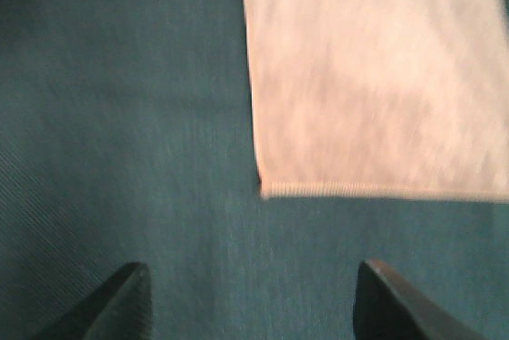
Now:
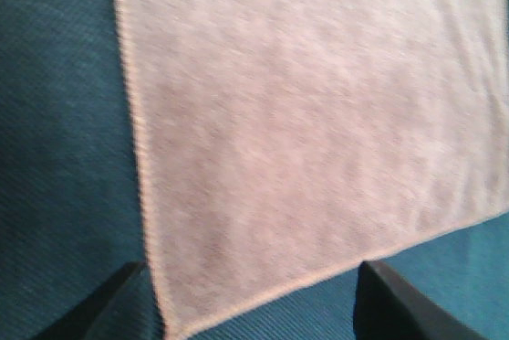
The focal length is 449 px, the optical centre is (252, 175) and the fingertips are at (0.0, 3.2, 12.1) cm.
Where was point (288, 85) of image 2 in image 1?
[336, 87]
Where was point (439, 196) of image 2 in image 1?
[457, 170]
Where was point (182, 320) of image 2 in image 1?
[270, 178]
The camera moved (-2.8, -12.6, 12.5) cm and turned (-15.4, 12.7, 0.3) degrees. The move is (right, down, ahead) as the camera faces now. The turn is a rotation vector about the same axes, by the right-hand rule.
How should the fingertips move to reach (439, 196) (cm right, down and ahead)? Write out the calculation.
In image 1: (457, 170)
Lens distortion: small
Corrected for the turn = (457, 170) rotated by (15.4, -12.7, -0.3) degrees = (351, 50)
Parallax in y = 50 - 196 = -146 px
Pixels from centre = 50 - 175 = -125 px
Depth = (focal length * move down - pixels from centre * move ahead) / parallax = (449 * (-12.6) - (-125) * 12.5) / (-146) = (-5657.4 - (-1562.5)) / (-146) = -4094.9 / (-146) = 28.0 cm
Right of the camera = (x - centre x) * depth / focal length = (439 - 252) * 28.0 / 449 = 11.7 cm
Down from the camera = (y - centre y) * depth / focal length = (196 - 175) * 28.0 / 449 = 1.3 cm
From the fingertips = (right, down, depth) - fingertips = (11.7, 1.3, 28.0) - (0.0, 3.2, 12.1) = (11.7, -1.9, 15.9) cm
Between the fingers? no
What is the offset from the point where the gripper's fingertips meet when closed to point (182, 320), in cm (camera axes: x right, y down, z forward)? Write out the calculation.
In image 1: (270, 178)
Lens distortion: small
Corrected for the turn = (270, 178) rotated by (15.4, -12.7, -0.3) degrees = (167, 53)
Parallax in y = 53 - 320 = -267 px
Pixels from centre = 53 - 175 = -122 px
Depth = (focal length * move down - pixels from centre * move ahead) / parallax = (449 * (-12.6) - (-122) * 12.5) / (-267) = (-5657.4 - (-1525)) / (-267) = -4132.4 / (-267) = 15.5 cm
Right of the camera = (x - centre x) * depth / focal length = (182 - 252) * 15.5 / 449 = -2.4 cm
Down from the camera = (y - centre y) * depth / focal length = (320 - 175) * 15.5 / 449 = 5.0 cm
From the fingertips = (right, down, depth) - fingertips = (-2.4, 5.0, 15.5) - (0.0, 3.2, 12.1) = (-2.4, 1.8, 3.4) cm
Between the fingers? no
